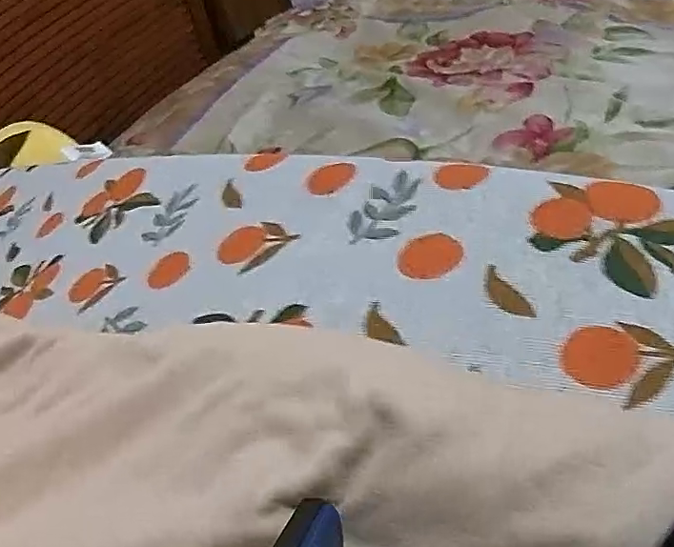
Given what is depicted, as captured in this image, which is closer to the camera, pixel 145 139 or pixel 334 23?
pixel 145 139

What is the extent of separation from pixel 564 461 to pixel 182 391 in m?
0.090

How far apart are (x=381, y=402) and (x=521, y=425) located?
28mm

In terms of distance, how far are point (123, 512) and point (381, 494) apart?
0.061m

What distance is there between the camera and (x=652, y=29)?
0.844m

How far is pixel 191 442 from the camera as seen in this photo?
0.128 m

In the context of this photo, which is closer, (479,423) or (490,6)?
(479,423)

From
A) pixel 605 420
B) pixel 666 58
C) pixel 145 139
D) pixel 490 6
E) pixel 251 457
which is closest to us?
pixel 605 420

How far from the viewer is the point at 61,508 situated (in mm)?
126

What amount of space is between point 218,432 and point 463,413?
55 mm

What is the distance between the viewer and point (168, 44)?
3.826 ft

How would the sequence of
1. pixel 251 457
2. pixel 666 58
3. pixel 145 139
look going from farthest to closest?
pixel 145 139, pixel 666 58, pixel 251 457

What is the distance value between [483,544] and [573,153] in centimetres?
59.7

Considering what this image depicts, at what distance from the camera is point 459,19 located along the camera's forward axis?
1048 millimetres

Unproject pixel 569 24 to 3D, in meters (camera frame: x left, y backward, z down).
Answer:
(-0.376, -0.921, -0.455)

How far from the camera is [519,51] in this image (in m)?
0.865

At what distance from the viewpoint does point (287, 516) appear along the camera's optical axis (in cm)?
10.7

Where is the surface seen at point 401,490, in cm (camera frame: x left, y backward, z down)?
(-1.1, -10.3, 3.9)

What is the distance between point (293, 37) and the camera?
3.663ft

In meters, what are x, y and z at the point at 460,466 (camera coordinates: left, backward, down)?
(-0.021, -0.100, 0.034)

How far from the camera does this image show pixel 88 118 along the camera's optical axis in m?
1.032

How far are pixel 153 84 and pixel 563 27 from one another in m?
0.801

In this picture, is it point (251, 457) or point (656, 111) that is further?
point (656, 111)
